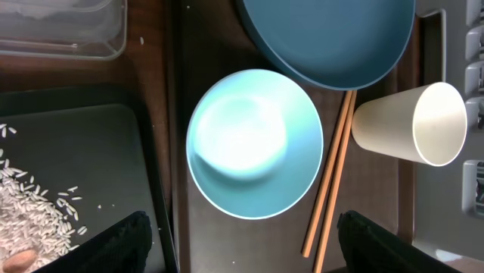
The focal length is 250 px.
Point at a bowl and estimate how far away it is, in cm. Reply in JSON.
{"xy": [254, 135], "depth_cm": 24.2}
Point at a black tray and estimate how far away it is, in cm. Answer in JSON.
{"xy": [81, 143], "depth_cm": 19.1}
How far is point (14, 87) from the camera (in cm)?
17.6
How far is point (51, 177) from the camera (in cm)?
18.5
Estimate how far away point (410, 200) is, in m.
0.316
